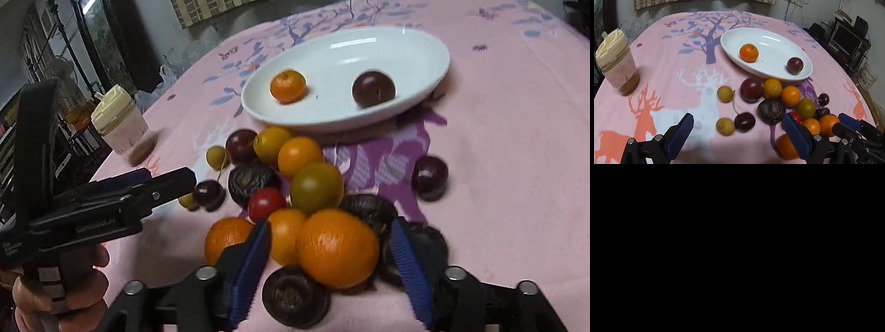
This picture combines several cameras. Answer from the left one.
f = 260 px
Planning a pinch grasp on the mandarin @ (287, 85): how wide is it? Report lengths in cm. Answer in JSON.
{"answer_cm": 4.4}
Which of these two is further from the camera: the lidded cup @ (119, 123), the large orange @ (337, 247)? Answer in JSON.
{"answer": "lidded cup"}
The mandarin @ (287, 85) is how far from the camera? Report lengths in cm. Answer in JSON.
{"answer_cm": 29.5}
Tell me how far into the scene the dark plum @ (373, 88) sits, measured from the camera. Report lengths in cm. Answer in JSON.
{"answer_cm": 22.9}
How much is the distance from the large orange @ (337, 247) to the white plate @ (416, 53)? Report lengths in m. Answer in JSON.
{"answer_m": 0.285}
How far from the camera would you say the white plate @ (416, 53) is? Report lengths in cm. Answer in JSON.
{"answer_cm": 31.5}
